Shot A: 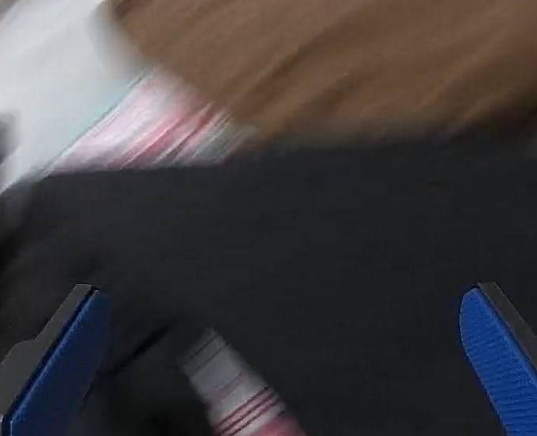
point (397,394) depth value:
7.8 in.
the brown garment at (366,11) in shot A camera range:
13.0 in.
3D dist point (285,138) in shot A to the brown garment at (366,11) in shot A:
4.6 in.
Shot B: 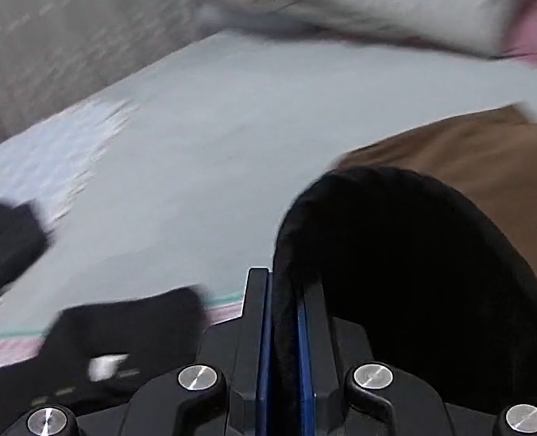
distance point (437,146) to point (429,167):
2.1 in.
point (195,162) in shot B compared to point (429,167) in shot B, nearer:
Point (429,167) in shot B.
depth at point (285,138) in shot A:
12.3 in.
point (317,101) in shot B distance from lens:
42.2 in.
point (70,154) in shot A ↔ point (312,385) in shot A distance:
15.5 in.
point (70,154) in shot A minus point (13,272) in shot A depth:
4.5 in.
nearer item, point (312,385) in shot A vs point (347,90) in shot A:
Point (312,385) in shot A.
